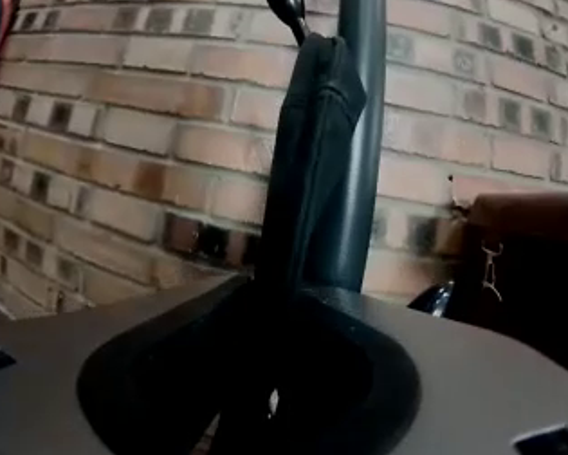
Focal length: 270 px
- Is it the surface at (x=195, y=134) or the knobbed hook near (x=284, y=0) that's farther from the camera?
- The surface at (x=195, y=134), by depth.
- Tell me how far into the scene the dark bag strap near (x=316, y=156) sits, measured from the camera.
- 0.097 metres from the camera.
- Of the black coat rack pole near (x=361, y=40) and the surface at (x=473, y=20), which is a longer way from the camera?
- The surface at (x=473, y=20) sits farther back.
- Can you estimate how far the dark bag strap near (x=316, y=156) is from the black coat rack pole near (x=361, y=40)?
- Roughly 0.068 metres.
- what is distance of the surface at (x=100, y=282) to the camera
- The surface at (x=100, y=282) sits about 0.390 metres away.
